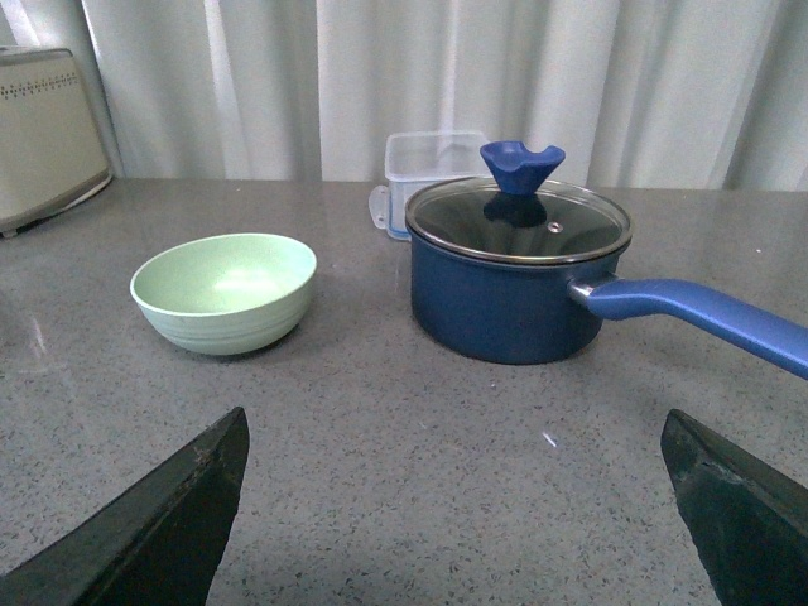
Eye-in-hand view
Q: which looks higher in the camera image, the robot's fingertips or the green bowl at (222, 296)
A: In the camera image, the green bowl at (222, 296) appears higher than the robot's fingertips.
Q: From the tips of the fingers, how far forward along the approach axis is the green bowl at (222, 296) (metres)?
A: Something like 0.303 m.
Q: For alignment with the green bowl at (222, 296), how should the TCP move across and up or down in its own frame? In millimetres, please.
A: To line the gripper up with the green bowl at (222, 296) in its own frame, it should move 165 mm to the left and 137 mm down.
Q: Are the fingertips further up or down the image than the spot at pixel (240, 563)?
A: The fingertips are further up in the image.
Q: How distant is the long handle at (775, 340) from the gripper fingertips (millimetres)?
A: The long handle at (775, 340) is 215 mm away.
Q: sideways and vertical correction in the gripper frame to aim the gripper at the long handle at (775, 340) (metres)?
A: Go 0.167 m to the right and 0.061 m down.
